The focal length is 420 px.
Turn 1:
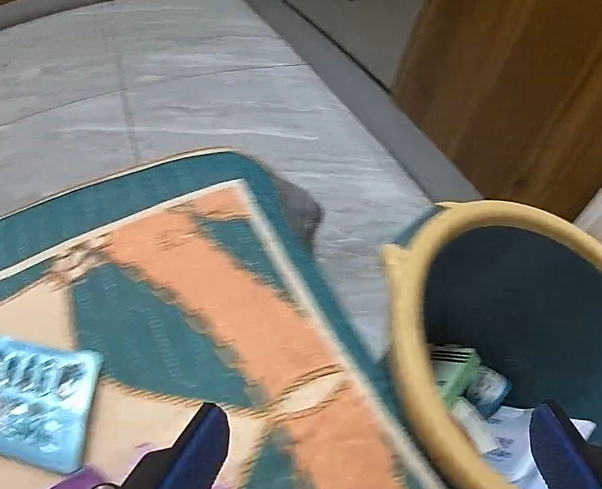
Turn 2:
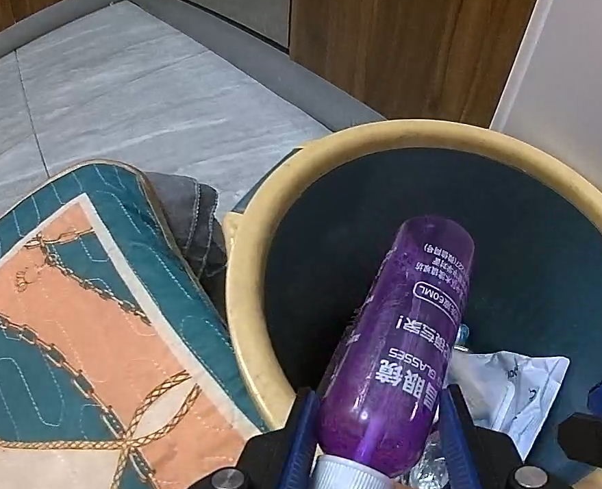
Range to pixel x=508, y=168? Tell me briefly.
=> Approximately 26.7 centimetres.
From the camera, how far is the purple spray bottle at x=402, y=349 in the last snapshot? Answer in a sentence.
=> It's about 10.7 centimetres away.
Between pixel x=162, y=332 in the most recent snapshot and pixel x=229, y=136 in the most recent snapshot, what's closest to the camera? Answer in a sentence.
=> That would be pixel x=162, y=332 in the most recent snapshot.
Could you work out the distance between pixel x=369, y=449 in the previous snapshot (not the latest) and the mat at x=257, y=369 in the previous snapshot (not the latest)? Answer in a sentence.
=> It's about 7.5 centimetres.
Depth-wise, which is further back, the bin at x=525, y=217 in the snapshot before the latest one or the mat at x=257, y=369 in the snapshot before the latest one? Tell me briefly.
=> The bin.
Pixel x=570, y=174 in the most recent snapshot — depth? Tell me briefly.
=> 24.6 centimetres or so.
